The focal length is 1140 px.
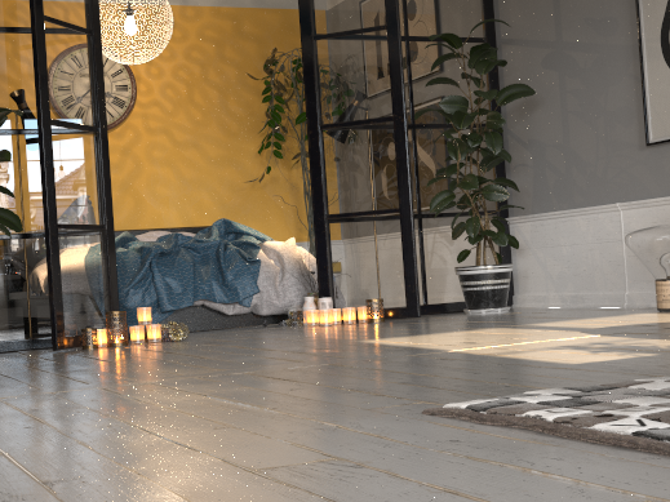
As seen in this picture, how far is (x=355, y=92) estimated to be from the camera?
274 inches

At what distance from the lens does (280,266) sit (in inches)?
295

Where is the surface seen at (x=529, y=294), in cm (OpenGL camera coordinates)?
(127, -29, -743)

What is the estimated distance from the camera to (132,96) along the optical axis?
30.5 ft

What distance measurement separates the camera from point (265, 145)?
32.1 feet

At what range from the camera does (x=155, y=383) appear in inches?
143

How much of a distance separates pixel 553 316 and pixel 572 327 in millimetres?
979

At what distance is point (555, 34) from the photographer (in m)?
7.02

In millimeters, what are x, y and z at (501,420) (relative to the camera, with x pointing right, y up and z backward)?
(316, -321, -2167)

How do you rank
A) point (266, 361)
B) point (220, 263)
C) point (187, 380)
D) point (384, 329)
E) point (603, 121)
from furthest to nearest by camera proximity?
point (220, 263) → point (603, 121) → point (384, 329) → point (266, 361) → point (187, 380)

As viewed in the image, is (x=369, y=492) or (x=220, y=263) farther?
(x=220, y=263)

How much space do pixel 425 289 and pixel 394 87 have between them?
4.40 ft

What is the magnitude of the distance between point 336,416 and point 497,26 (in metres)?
5.55

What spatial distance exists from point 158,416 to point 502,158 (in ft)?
14.9

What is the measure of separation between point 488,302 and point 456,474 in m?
5.28

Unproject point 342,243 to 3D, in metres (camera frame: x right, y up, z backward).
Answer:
(0.05, 0.05, -7.00)

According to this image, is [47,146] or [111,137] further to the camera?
[111,137]

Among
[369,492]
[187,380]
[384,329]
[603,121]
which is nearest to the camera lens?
[369,492]

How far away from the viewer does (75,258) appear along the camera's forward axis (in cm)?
615

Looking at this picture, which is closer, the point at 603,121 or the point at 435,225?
the point at 603,121

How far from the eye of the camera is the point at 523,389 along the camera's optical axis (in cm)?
278

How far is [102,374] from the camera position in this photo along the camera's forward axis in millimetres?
4161

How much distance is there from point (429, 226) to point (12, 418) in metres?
4.73
